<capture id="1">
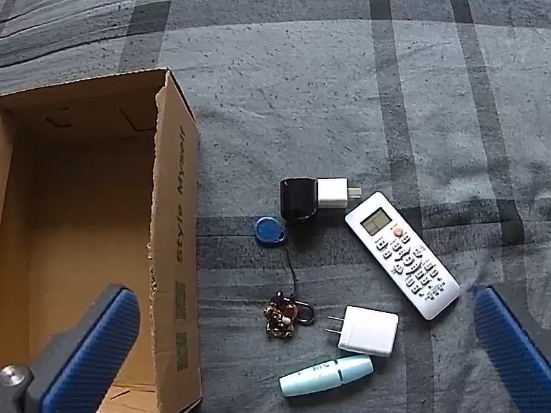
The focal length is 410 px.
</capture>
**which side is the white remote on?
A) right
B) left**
A

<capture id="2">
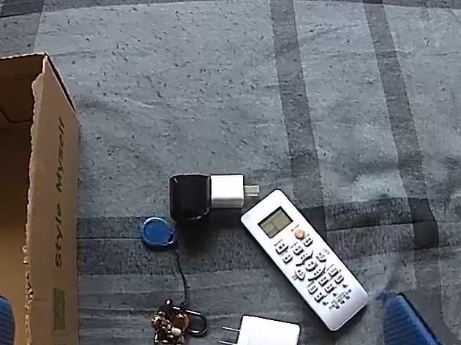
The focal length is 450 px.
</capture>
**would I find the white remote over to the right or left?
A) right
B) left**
A

